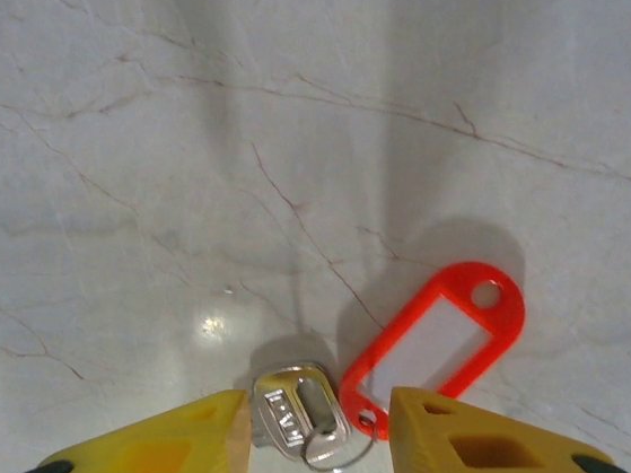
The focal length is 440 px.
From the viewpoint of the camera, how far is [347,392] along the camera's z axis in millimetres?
102

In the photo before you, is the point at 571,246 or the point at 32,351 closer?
the point at 571,246

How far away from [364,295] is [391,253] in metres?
0.011

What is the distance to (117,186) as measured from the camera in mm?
103

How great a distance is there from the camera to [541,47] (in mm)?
82

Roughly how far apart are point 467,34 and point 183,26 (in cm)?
5.7

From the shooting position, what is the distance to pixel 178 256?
0.104 meters

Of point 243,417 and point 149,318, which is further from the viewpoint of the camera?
point 149,318

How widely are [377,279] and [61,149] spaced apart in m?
0.079

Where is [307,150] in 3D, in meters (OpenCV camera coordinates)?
(-0.002, -0.018, 0.093)

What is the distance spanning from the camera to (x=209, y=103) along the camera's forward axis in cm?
9.5

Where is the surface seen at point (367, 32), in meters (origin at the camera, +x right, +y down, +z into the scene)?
(0.010, -0.039, 0.086)

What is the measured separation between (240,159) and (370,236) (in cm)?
3.3

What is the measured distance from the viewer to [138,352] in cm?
11.2

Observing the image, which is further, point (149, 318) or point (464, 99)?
point (149, 318)

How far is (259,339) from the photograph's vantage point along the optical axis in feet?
0.345

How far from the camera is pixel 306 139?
93 millimetres

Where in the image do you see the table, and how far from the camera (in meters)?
[125,143], 0.100 meters
